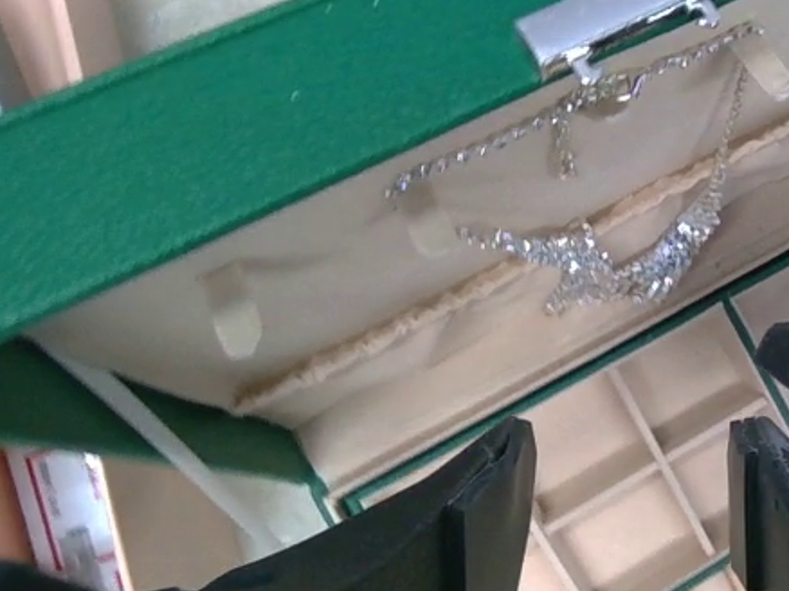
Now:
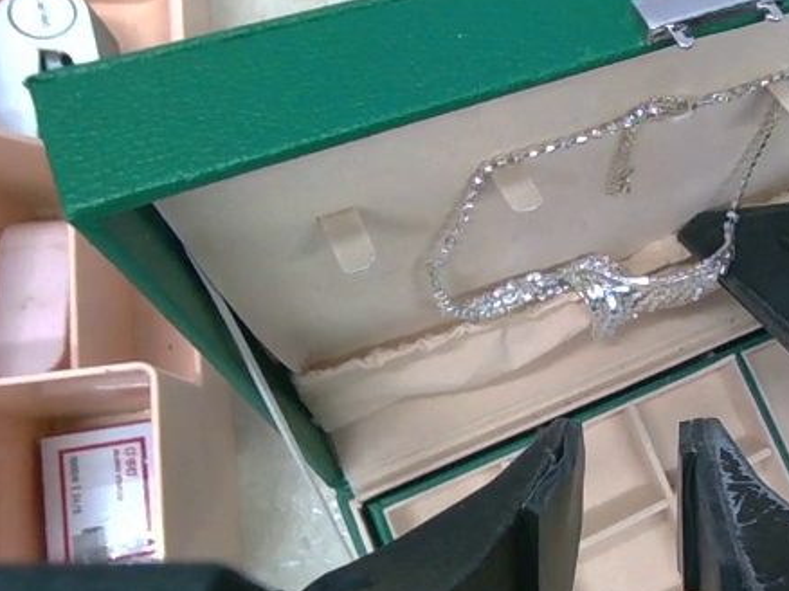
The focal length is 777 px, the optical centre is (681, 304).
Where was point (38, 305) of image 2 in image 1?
out of view
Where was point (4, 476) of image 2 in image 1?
out of view
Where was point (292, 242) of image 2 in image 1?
[167, 307]
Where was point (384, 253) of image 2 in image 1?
[289, 287]
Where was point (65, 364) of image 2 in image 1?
hidden
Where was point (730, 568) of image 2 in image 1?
on the gripper
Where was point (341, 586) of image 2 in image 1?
on the gripper
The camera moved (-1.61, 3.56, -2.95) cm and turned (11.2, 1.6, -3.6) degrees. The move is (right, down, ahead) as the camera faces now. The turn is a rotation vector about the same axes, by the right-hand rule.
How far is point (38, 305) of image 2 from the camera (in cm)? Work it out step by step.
Match in image 1: out of view, so can't triangulate
Estimated depth ≈ 25.5 cm
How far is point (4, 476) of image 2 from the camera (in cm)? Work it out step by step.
Match in image 1: out of view, so can't triangulate
Estimated depth ≈ 25.7 cm
